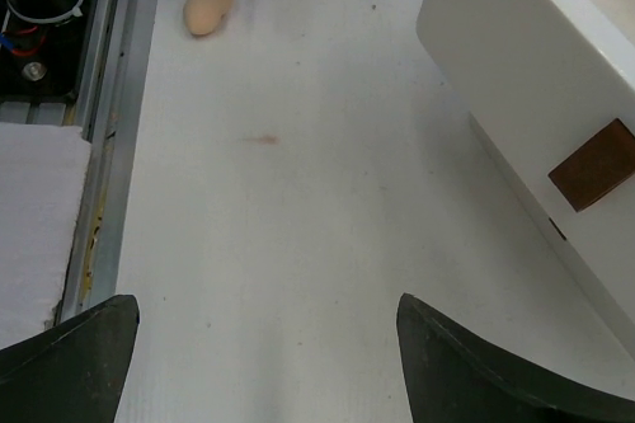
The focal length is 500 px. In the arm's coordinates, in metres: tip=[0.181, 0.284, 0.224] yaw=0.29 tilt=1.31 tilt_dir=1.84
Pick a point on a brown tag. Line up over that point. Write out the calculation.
Brown tag: at (601, 164)
Spot straight below the gripper: (251, 402)
Gap right in the image ≈ 0.128 m
Gap up in the image ≈ 0.064 m
Image right, in the arm's axes = (cos(yaw), sin(yaw)) = (cos(0.29), sin(0.29)) = (0.958, 0.286)
Image up, in the arm's axes = (-sin(yaw), cos(yaw)) = (-0.286, 0.958)
Move = gap right × image right + gap up × image up = 0.128 × (0.958, 0.286) + 0.064 × (-0.286, 0.958) = (0.104, 0.098) m
New position = tip + move = (0.181, 0.284) + (0.104, 0.098) = (0.285, 0.382) m
Length of the move = √(0.104² + 0.098²) = 0.143 m
Lined up to begin with (within 0.02 m)? 0.143 ≥ 0.02, so no
